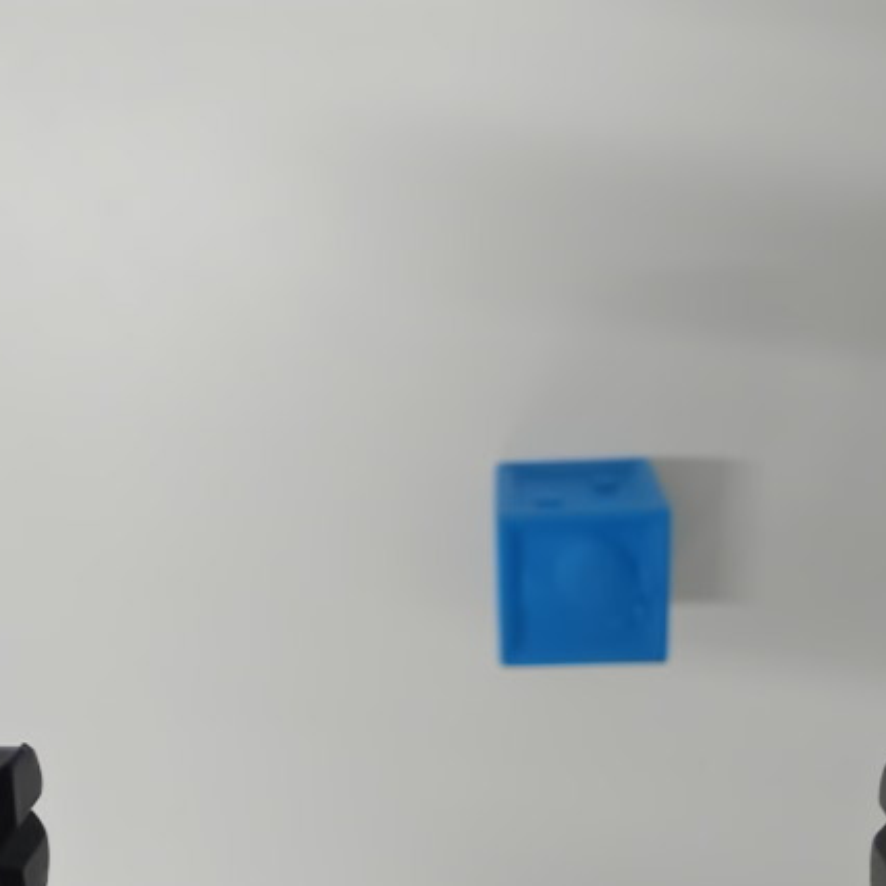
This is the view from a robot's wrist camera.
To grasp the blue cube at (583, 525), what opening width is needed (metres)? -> 0.053
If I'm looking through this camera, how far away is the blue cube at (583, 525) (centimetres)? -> 32.4
